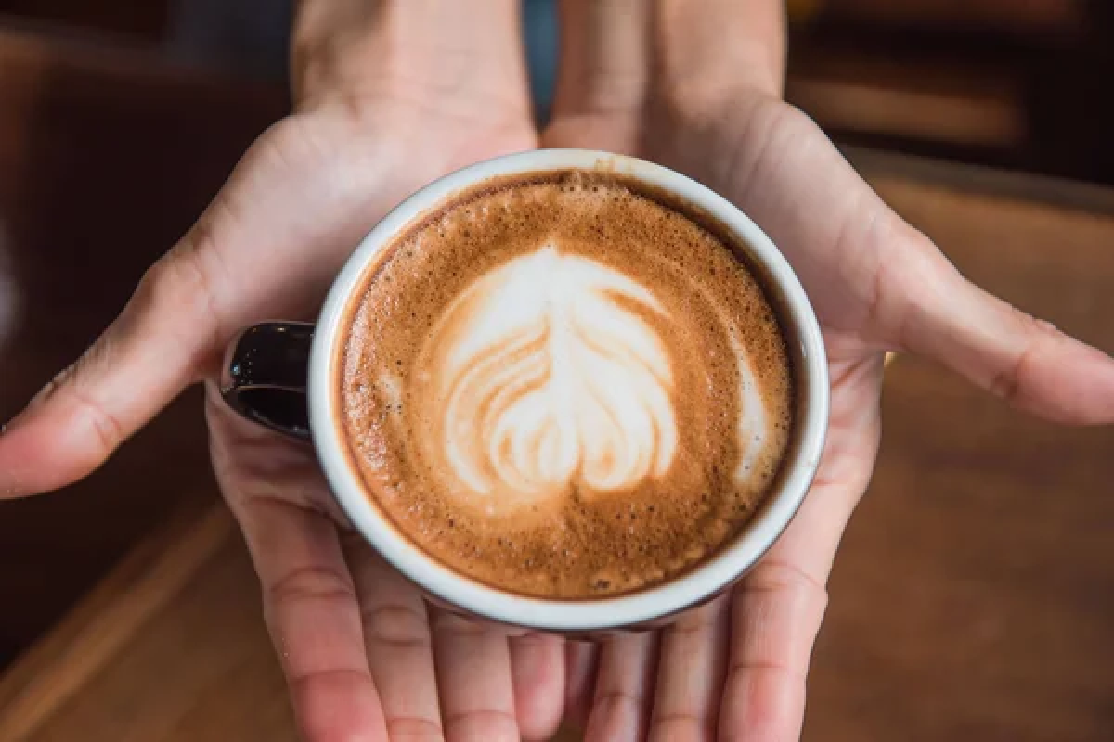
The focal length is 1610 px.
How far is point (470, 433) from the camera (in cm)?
30.8
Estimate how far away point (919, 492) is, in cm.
37.7
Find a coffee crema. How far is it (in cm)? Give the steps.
Location: (563, 386)
Edge pixels: (344, 345), (790, 427)
Apparent size = sqrt((790 - 344)^2 + (427 - 345)^2) = 453 px
Actual size ≈ 8.7 cm
Depth = focal length * actual size / apparent size = 1610 * 8.7 / 453 = 30.9 cm
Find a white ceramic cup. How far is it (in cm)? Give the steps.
Location: (318, 345)
Edge pixels: (223, 384), (825, 434)
Apparent size = sqrt((825 - 223)^2 + (434 - 384)^2) = 604 px
Actual size ≈ 11.4 cm
Depth = focal length * actual size / apparent size = 1610 * 11.4 / 604 = 30.4 cm
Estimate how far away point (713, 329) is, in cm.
31.5
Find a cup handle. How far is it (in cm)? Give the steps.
Location: (270, 377)
Edge pixels: (264, 323), (275, 429)
Apparent size = sqrt((275 - 264)^2 + (429 - 323)^2) = 107 px
Actual size ≈ 2.1 cm
Depth = focal length * actual size / apparent size = 1610 * 2.1 / 107 = 31.6 cm
